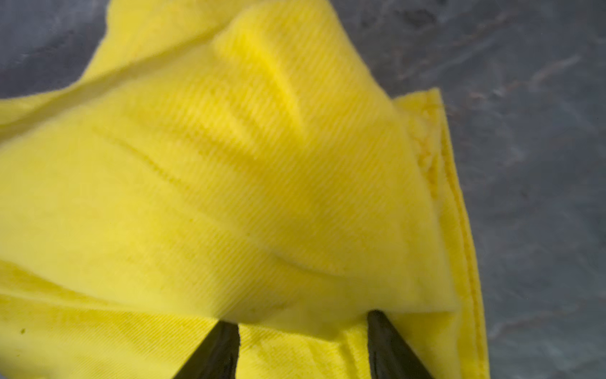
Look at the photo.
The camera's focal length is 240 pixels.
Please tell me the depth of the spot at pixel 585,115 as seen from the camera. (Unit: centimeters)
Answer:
7.7 cm
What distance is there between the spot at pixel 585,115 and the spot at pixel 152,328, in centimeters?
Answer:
18.3 cm
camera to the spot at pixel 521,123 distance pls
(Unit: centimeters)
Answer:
8.3 cm
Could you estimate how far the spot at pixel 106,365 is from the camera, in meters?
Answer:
0.123 m
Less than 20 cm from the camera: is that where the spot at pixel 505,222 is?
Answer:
yep
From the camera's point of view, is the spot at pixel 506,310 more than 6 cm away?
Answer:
yep
